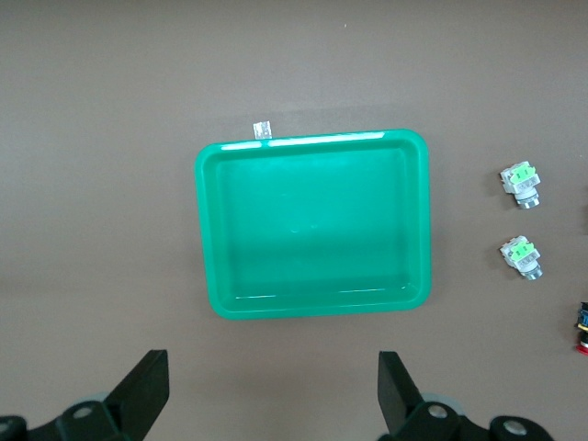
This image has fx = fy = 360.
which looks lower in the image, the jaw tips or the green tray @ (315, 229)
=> The jaw tips.
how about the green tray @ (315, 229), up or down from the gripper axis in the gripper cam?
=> Up.
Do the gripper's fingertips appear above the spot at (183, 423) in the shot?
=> Yes.
